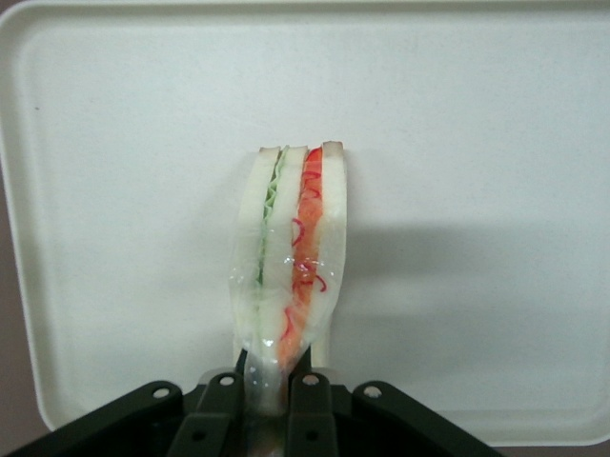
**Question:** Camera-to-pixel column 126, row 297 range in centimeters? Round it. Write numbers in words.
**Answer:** twenty-three centimetres

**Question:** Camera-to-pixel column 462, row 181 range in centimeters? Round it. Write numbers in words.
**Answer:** twenty-two centimetres

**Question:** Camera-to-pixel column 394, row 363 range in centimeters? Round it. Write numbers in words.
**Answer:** twenty-four centimetres

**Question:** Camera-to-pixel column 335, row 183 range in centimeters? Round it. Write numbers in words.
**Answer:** sixteen centimetres

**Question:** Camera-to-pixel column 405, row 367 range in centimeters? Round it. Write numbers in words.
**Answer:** twenty-four centimetres

